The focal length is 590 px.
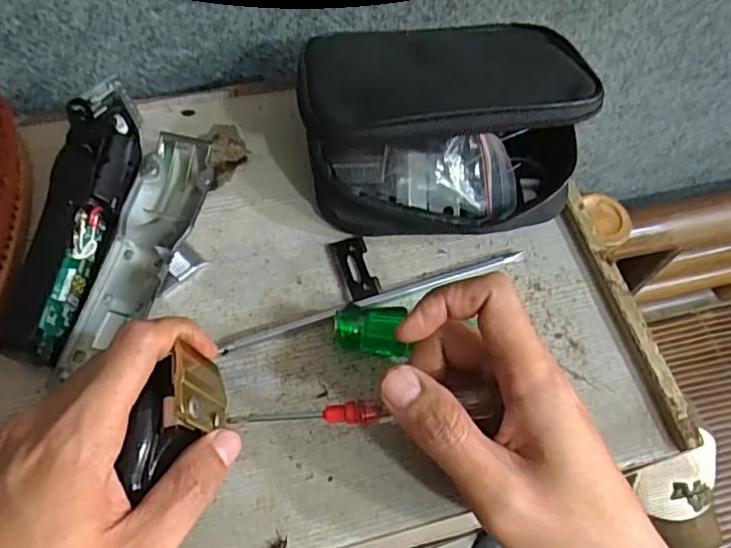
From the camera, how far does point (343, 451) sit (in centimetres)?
30.4

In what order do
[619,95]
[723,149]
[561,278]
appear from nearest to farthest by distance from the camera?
1. [561,278]
2. [619,95]
3. [723,149]

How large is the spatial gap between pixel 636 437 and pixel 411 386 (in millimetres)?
149

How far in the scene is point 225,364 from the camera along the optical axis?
320mm

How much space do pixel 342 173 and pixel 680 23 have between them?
0.374m

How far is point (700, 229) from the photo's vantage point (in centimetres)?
71.5

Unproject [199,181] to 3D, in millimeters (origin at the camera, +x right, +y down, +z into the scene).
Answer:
(-100, -56, 353)

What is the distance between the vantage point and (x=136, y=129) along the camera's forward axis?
0.376 metres

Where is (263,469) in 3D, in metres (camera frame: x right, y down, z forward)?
(-0.052, 0.099, 0.298)

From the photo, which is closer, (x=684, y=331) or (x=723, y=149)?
(x=723, y=149)

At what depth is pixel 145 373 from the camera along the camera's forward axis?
245 millimetres

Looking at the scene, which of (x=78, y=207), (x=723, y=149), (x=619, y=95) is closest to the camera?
(x=78, y=207)

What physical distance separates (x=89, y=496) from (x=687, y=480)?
0.814 m

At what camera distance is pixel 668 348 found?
1.033 metres

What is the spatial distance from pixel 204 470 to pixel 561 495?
0.482ft

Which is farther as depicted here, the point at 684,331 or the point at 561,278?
the point at 684,331

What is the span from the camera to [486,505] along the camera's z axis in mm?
232

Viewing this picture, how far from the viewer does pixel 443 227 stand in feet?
1.108

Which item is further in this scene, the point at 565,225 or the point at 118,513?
the point at 565,225

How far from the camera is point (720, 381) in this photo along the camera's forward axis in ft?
3.233

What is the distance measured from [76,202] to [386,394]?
20.1cm

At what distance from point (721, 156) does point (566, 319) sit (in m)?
0.551

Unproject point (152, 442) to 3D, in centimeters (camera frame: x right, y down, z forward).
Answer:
(-9.1, 7.1, 25.0)
